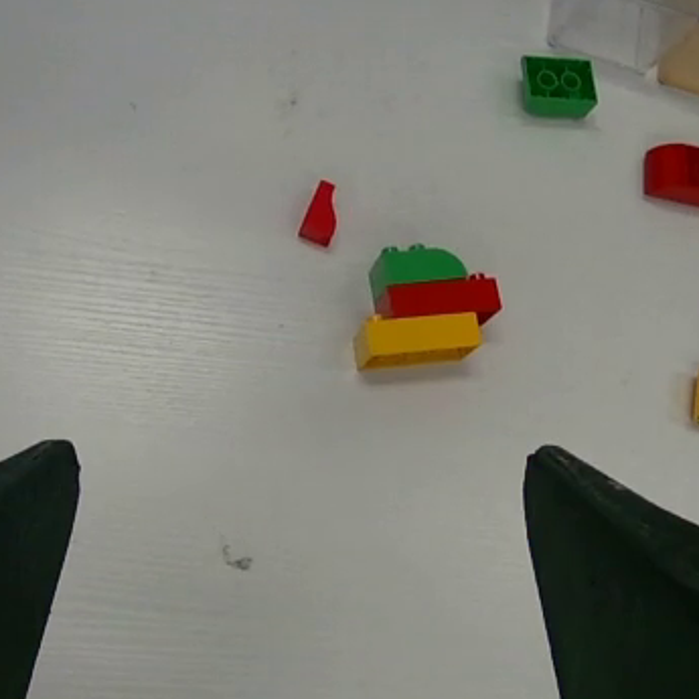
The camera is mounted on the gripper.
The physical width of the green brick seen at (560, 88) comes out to 0.047m.
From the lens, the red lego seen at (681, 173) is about 0.494m away.
